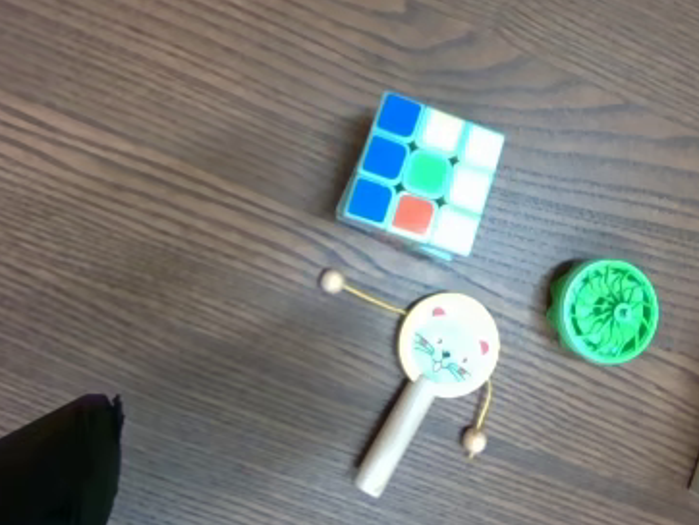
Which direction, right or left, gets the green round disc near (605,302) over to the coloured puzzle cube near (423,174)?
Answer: Left.
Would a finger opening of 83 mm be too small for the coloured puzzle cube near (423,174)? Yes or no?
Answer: No.
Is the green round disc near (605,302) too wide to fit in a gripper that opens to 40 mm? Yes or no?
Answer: Yes.
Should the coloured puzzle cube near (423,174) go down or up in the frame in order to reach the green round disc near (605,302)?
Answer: Down.
